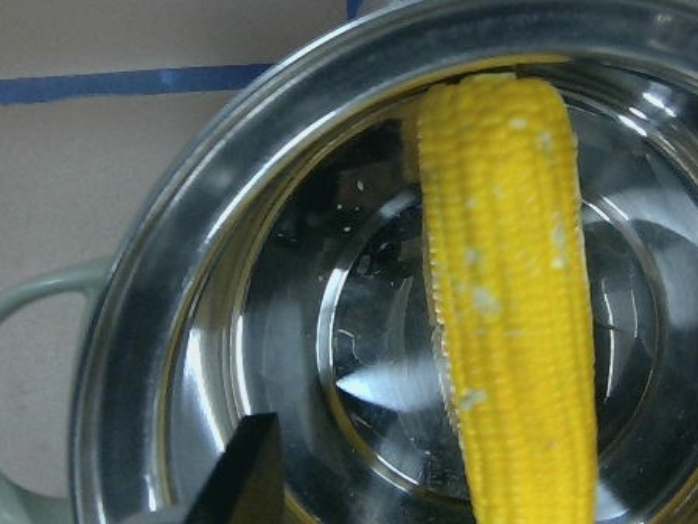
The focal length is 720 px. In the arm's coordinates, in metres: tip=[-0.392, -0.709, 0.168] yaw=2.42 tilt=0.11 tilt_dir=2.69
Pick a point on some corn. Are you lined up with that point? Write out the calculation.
Corn: pixel (509, 297)
Spot straight below the gripper: (455, 336)
Error right in the picture ~ 0.016 m
Error up in the picture ~ 0.013 m
Picture right, in the arm's axes = (cos(yaw), sin(yaw)) = (cos(2.42), sin(2.42)) = (-0.751, 0.661)
Picture up, in the arm's axes = (-sin(yaw), cos(yaw)) = (-0.661, -0.751)
Move = error right * picture right + error up * picture up = 0.016 * (-0.751, 0.661) + 0.013 * (-0.661, -0.751) = (-0.021, 0.001) m
New position = tip + move = (-0.392, -0.709) + (-0.021, 0.001) = (-0.413, -0.708) m
Length of the move = sqrt((-0.021)**2 + 0.001**2) = 0.021 m
Lined up (within 0.02 m)? 0.021 >= 0.02, so no
